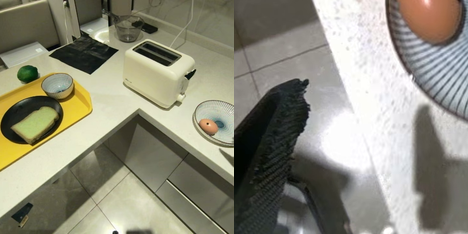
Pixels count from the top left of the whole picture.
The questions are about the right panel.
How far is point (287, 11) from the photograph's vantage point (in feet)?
3.932

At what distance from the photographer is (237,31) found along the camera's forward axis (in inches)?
47.85

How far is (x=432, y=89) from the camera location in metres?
0.287

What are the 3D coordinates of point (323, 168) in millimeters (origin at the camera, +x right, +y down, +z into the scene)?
(-75, 147, 1171)

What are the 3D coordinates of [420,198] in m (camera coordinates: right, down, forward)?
(0.053, 0.062, 0.304)

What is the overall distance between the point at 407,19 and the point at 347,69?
67 millimetres

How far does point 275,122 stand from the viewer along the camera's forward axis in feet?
0.341

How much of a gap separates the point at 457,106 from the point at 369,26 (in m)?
0.091

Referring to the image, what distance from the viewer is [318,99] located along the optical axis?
3.850 ft

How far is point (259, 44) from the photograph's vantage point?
120.6 centimetres

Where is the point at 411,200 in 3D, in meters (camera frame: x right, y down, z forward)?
(0.047, 0.063, 0.305)

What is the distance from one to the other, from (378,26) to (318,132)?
87.4 cm

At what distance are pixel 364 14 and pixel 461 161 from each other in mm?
135

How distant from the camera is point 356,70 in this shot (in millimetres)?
313

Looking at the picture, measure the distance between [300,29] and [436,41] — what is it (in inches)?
37.79

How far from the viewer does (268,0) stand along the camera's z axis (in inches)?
47.54

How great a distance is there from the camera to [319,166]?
117.2cm
